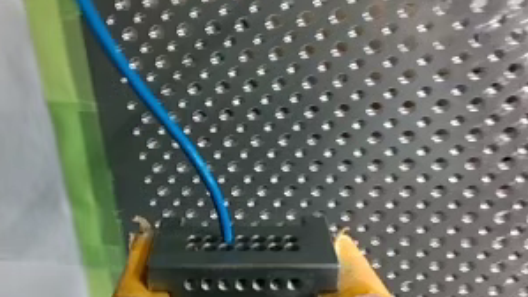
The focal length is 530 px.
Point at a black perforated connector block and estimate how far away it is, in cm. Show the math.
Location: (269, 271)
Opposite edges: (148, 265), (336, 262)
Span in pixels = √((336 − 148)² + (265 − 262)²) = 188 px
Actual span ≈ 4.2 cm
Distance from the camera = focal length × actual span ÷ span in pixels = 530 × 4.2 ÷ 188 = 11.8 cm
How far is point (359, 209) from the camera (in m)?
0.381
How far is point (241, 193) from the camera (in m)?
0.401
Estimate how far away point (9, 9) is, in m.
0.378
